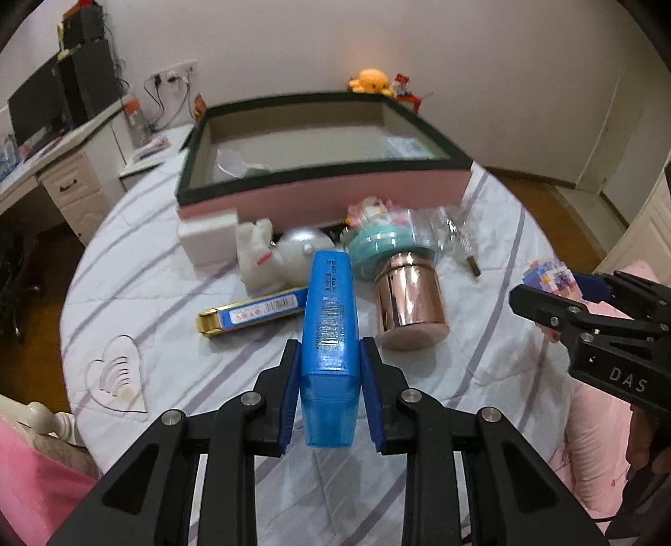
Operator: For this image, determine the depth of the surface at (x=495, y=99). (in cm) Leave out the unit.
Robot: 122.1
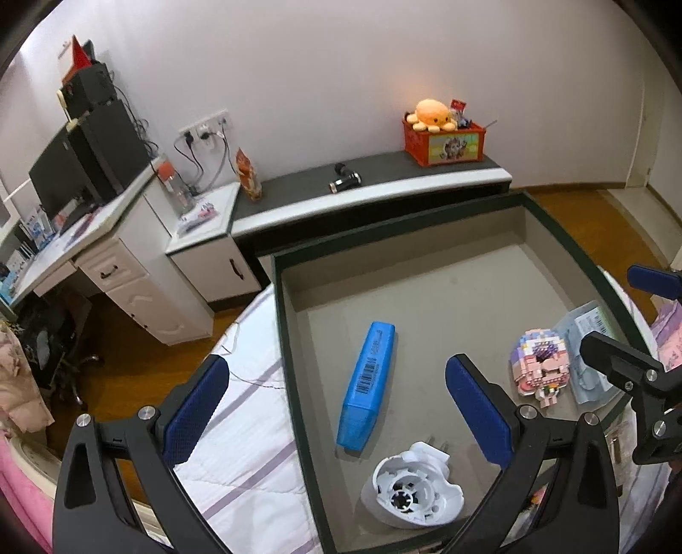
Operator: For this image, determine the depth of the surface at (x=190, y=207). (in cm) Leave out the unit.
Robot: 101.8
